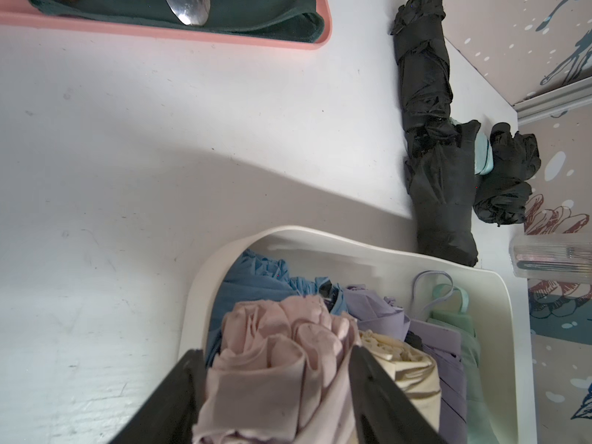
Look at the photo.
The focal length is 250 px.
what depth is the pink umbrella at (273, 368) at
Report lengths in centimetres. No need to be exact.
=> 11 cm.
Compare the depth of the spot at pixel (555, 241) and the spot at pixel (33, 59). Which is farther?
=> The spot at pixel (555, 241).
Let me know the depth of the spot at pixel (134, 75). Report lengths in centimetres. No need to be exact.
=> 17 cm.
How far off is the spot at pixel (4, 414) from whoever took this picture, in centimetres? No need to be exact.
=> 12 cm.
